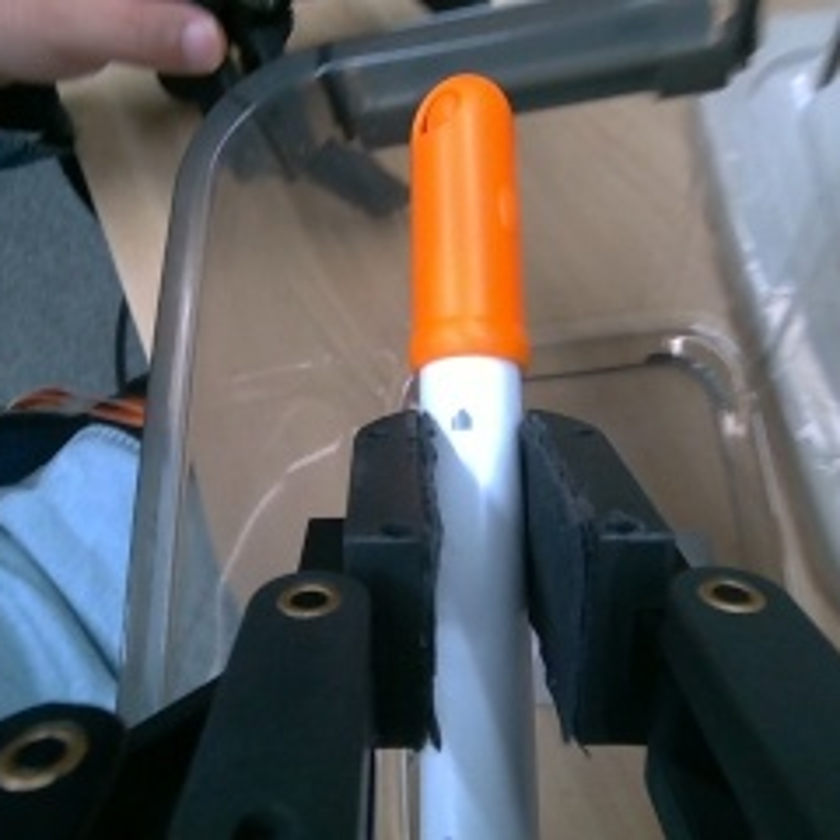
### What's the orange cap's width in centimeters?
Roughly 1.6 centimetres

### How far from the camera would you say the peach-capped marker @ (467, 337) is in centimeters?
Roughly 10.9 centimetres

